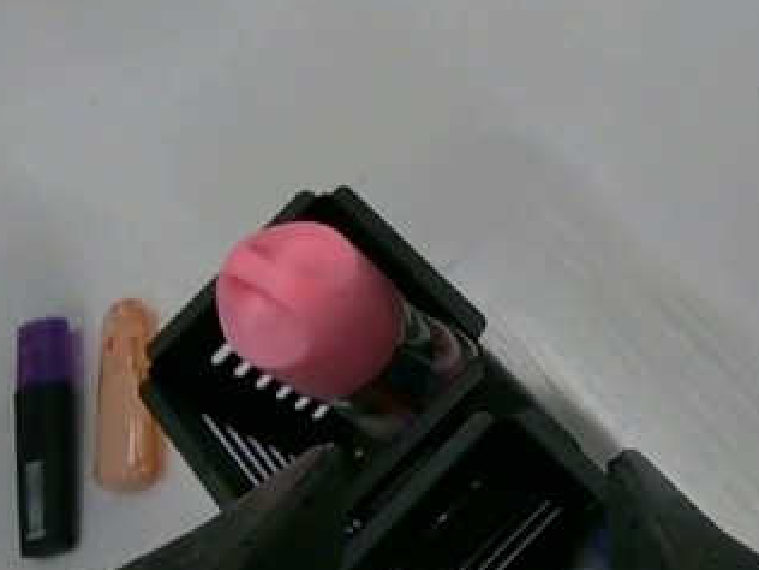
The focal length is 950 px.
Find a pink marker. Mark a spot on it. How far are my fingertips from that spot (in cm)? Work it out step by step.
Where the fingertips would meet: at (471, 470), depth ~ 14.9 cm
Pink marker: at (308, 309), depth ~ 23.4 cm
Forward = object depth - fingertip depth = 23.4 - 14.9 = 8.5 cm
Right of the fingertips ~ -4.4 cm
Down from the fingertips ~ -2.9 cm
Straight-line distance = sqrt(forward**2 + right**2 + down**2) = sqrt(8.5**2 + (-4.4)**2 + (-2.9)**2) = 10.0 cm
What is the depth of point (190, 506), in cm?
37.9
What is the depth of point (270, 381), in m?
0.315
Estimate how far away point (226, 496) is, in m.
0.253
